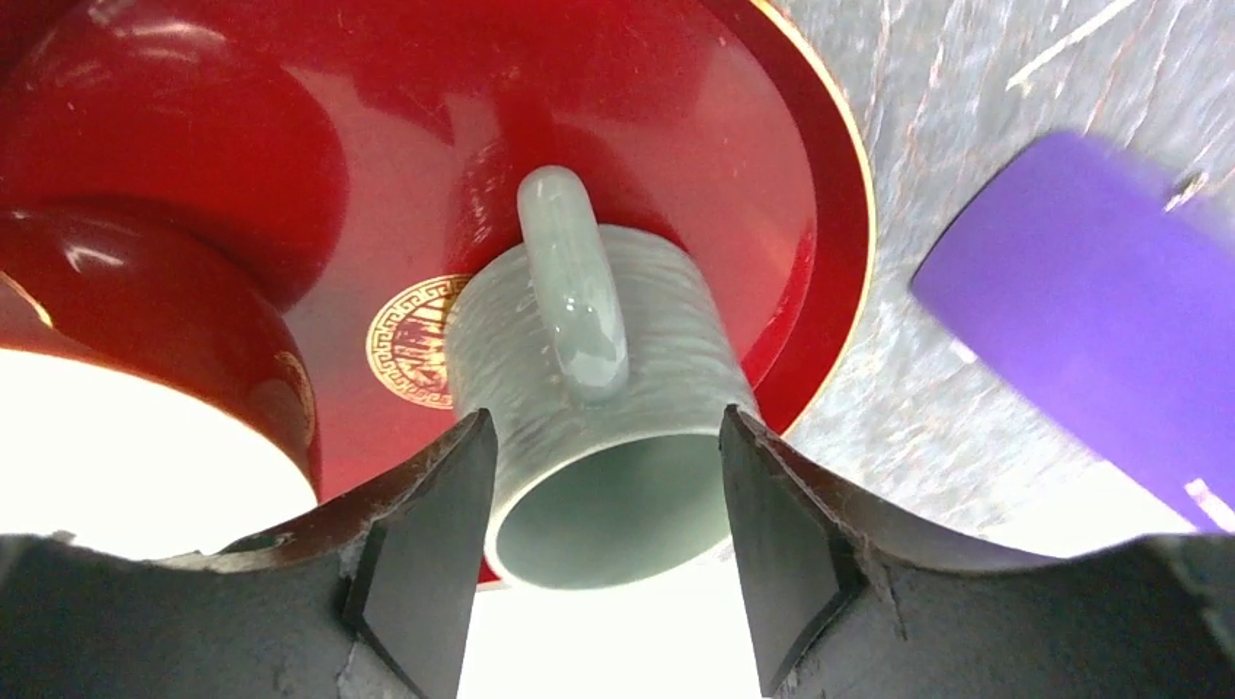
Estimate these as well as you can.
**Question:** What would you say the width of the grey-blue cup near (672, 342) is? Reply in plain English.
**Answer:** About 8.7 cm across.

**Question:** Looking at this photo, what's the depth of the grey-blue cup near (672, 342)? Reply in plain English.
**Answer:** 18.2 cm from the camera.

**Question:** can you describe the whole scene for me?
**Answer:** a pale grey-green mug lies on its side on a shiny red plate with a gold rim, with two dark gripper fingers at the bottom of the view. a red cup with a white inside is on the left, and a purple object sits on the right. the surface underneath is grey and streaky.

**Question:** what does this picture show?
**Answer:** a gripper's view of a pale mug and a red cup on a red plate, with something purple off to the side.

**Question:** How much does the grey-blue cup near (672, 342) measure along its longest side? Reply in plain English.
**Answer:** close to 14.0 cm

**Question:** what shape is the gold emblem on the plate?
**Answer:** round, like a circle

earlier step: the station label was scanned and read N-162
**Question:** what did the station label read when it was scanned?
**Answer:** the station label read N-162.

